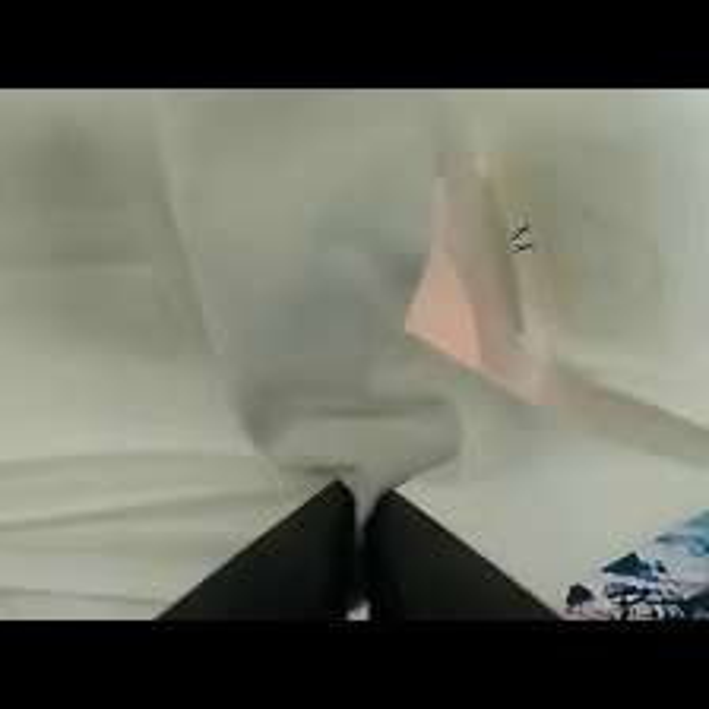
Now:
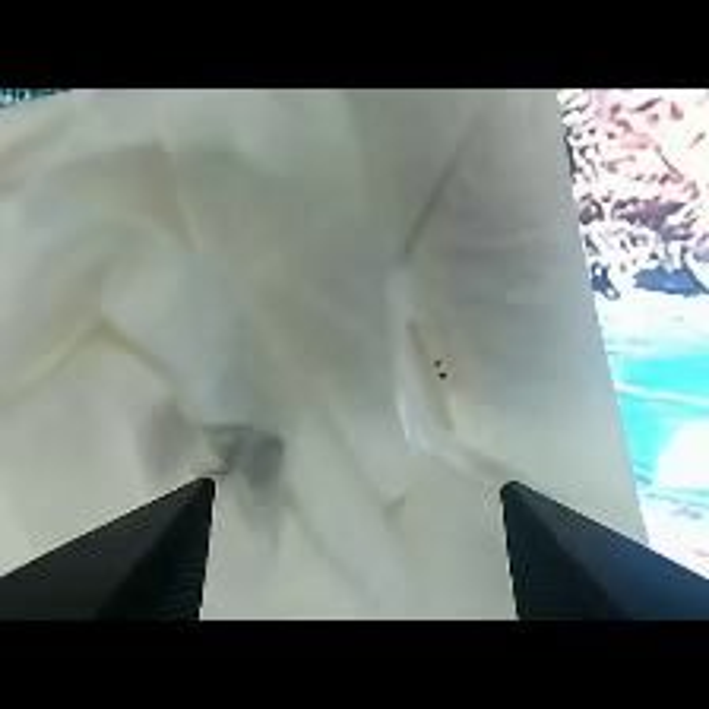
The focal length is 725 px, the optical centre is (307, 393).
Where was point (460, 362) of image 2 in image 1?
moved
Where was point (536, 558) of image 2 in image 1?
on the gripper
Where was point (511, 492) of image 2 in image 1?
on the gripper
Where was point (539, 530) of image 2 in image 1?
on the gripper
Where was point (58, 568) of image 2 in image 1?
on the gripper
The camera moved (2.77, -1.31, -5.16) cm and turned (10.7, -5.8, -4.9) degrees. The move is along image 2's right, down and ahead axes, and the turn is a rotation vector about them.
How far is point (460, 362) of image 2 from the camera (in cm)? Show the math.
Same point in image 1: it moved, so can't triangulate
Depth by eye ≈ 20.0 cm
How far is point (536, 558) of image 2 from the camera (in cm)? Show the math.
Same point in image 1: it moves with the camera, so can't triangulate
Depth by eye ≈ 14.3 cm
